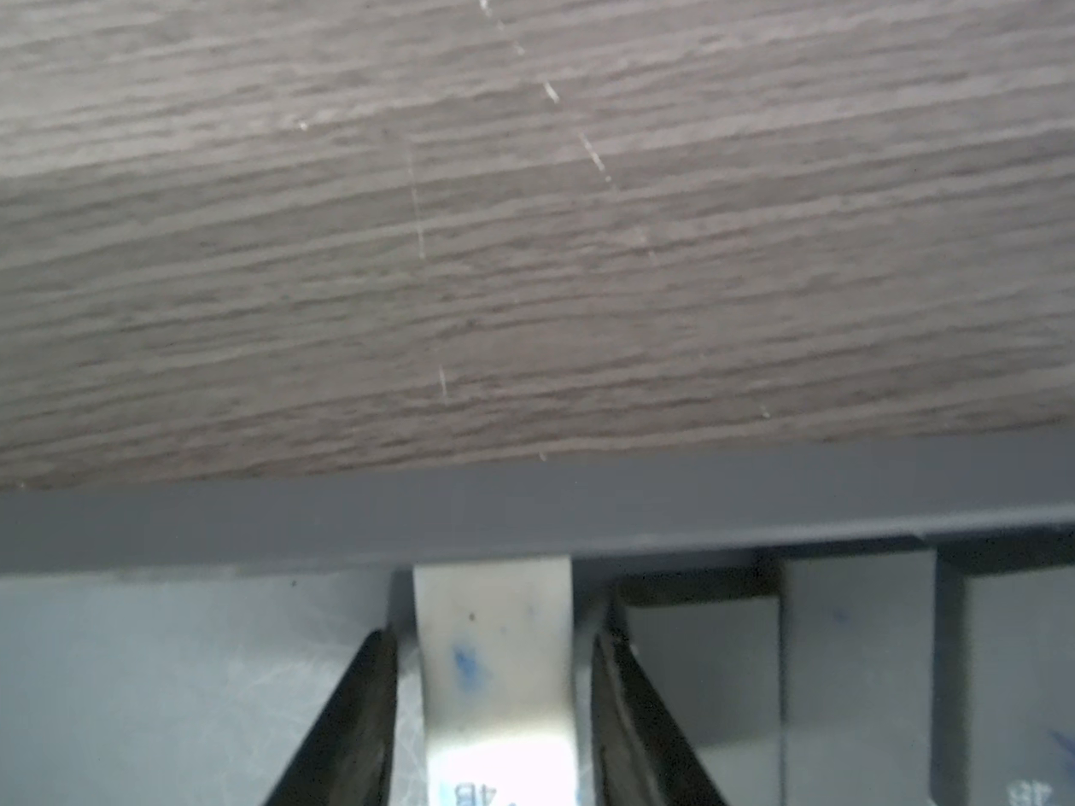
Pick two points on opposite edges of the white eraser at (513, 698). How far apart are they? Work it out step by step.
True span ≈ 2.1 cm
Edges: (424, 703), (572, 696)
Span in pixels = √((572 − 424)² + (703 − 696)²) = 148 px
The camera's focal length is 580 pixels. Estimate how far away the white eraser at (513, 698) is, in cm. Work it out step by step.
Distance = focal length × true span / span in pixels = 580 × 2.1 / 148 = 8.2 cm
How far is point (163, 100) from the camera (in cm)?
8.9
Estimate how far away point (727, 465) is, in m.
0.093
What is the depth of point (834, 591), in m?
0.090
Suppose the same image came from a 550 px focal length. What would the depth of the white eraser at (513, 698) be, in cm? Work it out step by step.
Distance = focal length × true span / span in pixels = 550 × 2.1 / 148 = 7.8 cm
